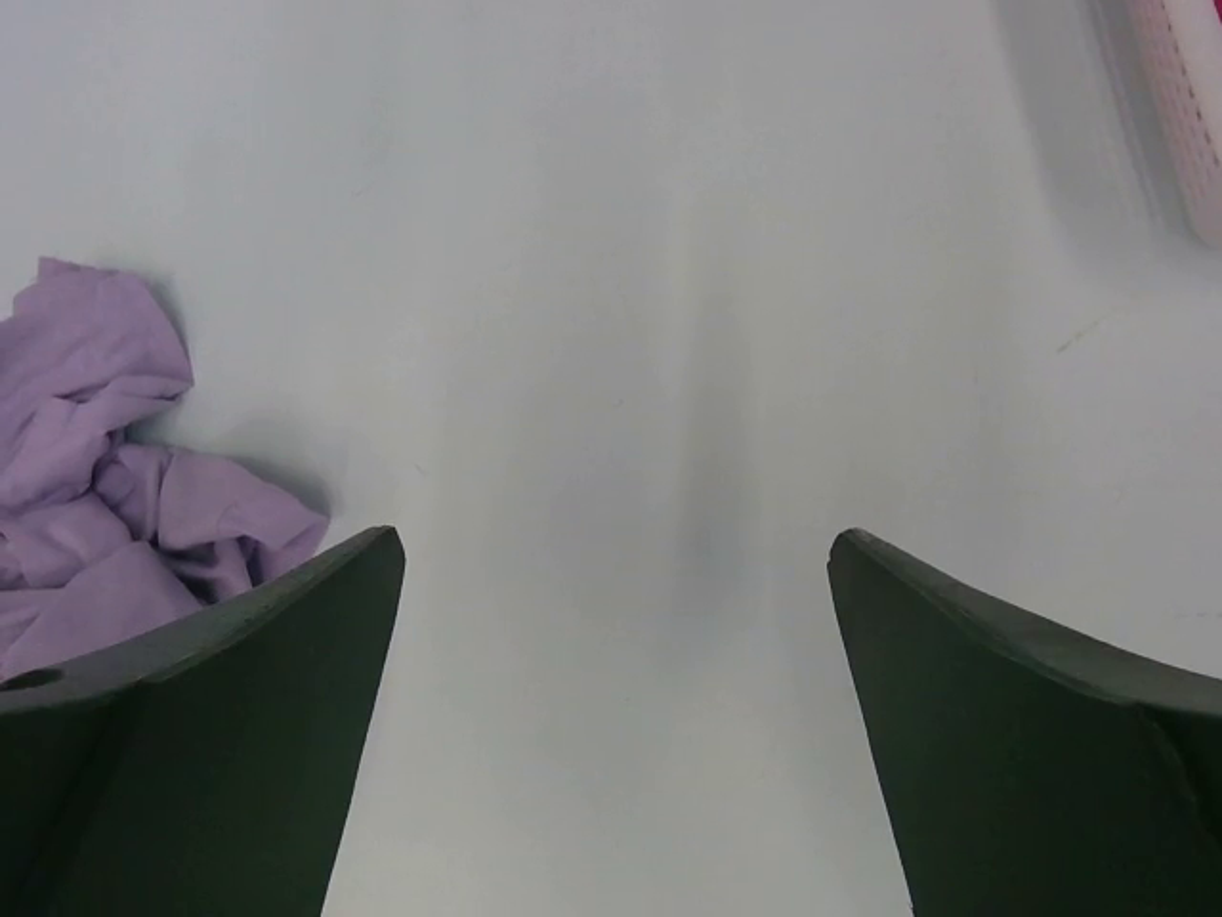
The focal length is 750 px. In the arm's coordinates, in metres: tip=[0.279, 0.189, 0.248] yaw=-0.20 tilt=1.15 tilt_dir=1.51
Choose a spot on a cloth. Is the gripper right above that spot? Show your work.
Cloth: pixel (125, 535)
Where the gripper would land: (760, 590)
Offset right in the image ~ -0.352 m
Offset up in the image ~ 0.033 m
Image right, in the arm's axes = (cos(yaw), sin(yaw)) = (cos(-0.20), sin(-0.20)) = (0.980, -0.199)
Image up, in the arm's axes = (-sin(yaw), cos(yaw)) = (0.199, 0.980)
Move = offset right * image right + offset up * image up = -0.352 * (0.980, -0.199) + 0.033 * (0.199, 0.980) = (-0.338, 0.102) m
Goal = tip + move = (0.279, 0.189) + (-0.338, 0.102) = (-0.059, 0.291) m
Distance to move = sqrt((-0.338)**2 + 0.102**2) = 0.353 m
Lined up (within 0.02 m)? 0.353 >= 0.02, so no
